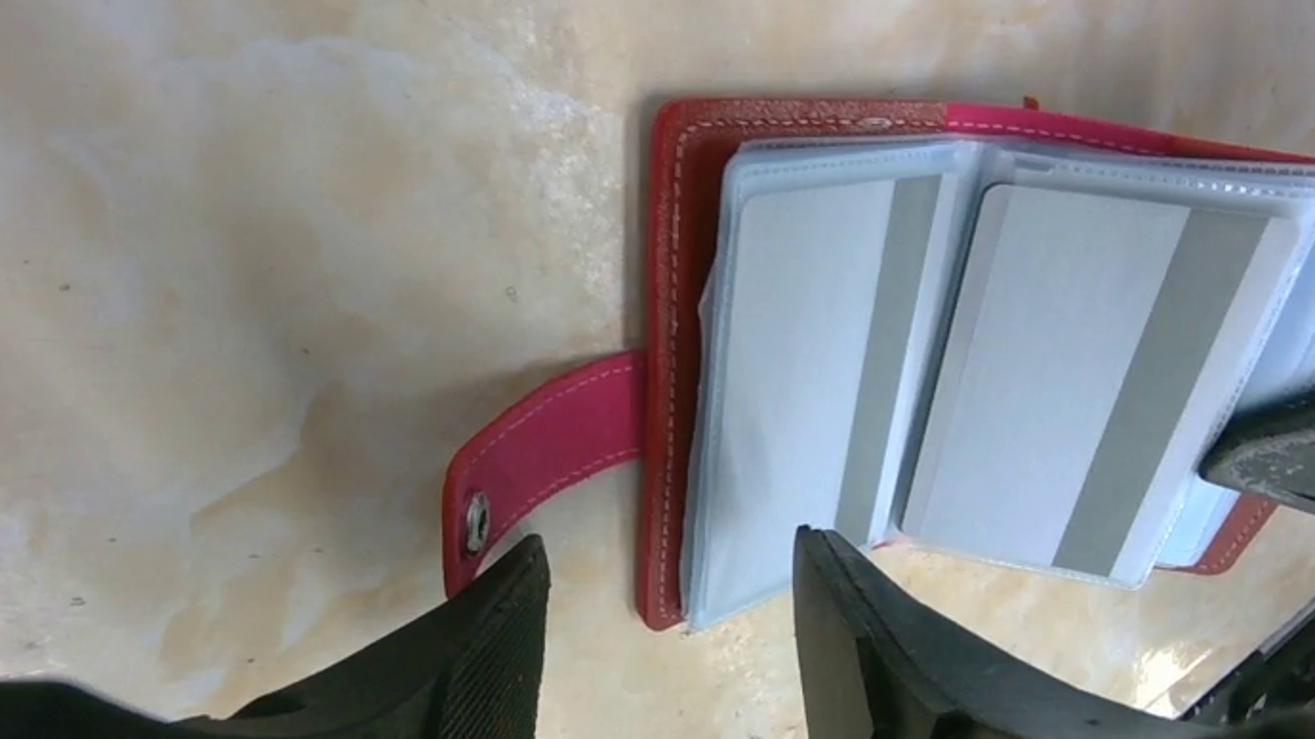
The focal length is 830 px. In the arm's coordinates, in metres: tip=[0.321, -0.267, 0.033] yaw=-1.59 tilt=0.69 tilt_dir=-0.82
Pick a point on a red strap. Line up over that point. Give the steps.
Red strap: pixel (565, 435)
Spot straight below the gripper: (648, 520)
Gap right in the picture ≈ -0.015 m
Gap up in the picture ≈ 0.021 m
Picture right, in the arm's axes = (cos(yaw), sin(yaw)) = (cos(-1.59), sin(-1.59)) = (-0.019, -1.000)
Picture up, in the arm's axes = (-sin(yaw), cos(yaw)) = (1.000, -0.019)
Move = gap right × picture right + gap up × picture up = -0.015 × (-0.019, -1.000) + 0.021 × (1.000, -0.019) = (0.021, 0.015) m
New position = tip + move = (0.321, -0.267) + (0.021, 0.015) = (0.342, -0.252) m
Distance to move = √(0.021² + 0.015²) = 0.026 m
Already lined up (within 0.02 m)? 0.026 ≥ 0.02, so no
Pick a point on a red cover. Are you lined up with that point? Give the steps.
Red cover: pixel (706, 124)
Spot straight below the gripper: (648, 520)
Gap right in the picture ≈ 0.010 m
Gap up in the picture ≈ 0.071 m
Picture right, in the arm's axes = (cos(yaw), sin(yaw)) = (cos(-1.59), sin(-1.59)) = (-0.019, -1.000)
Picture up, in the arm's axes = (-sin(yaw), cos(yaw)) = (1.000, -0.019)
Move = gap right × picture right + gap up × picture up = 0.010 × (-0.019, -1.000) + 0.071 × (1.000, -0.019) = (0.071, -0.011) m
New position = tip + move = (0.321, -0.267) + (0.071, -0.011) = (0.392, -0.278) m
Distance to move = √(0.071² + (-0.011)²) = 0.072 m
Lined up (within 0.02 m)? 0.072 ≥ 0.02, so no
